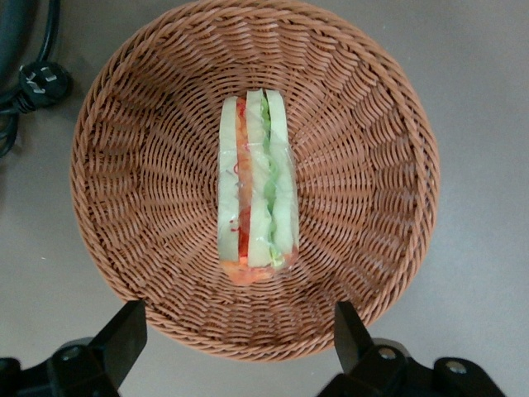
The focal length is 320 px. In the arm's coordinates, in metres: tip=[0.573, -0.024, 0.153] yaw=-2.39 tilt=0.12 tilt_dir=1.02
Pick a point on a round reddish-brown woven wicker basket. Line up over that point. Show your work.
Round reddish-brown woven wicker basket: at (145, 145)
Spot straight below the gripper: (249, 286)
Gap right in the picture ≈ -0.114 m
Gap up in the picture ≈ 0.080 m
Picture right, in the arm's axes = (cos(yaw), sin(yaw)) = (cos(-2.39), sin(-2.39)) = (-0.731, -0.683)
Picture up, in the arm's axes = (-sin(yaw), cos(yaw)) = (0.683, -0.731)
Move = gap right × picture right + gap up × picture up = -0.114 × (-0.731, -0.683) + 0.080 × (0.683, -0.731) = (0.138, 0.019) m
Target = tip + move = (0.573, -0.024) + (0.138, 0.019) = (0.711, -0.005) m
Distance to move = √(0.138² + 0.019²) = 0.139 m
Lined up before moving (within 0.02 m)? 0.139 ≥ 0.02, so no
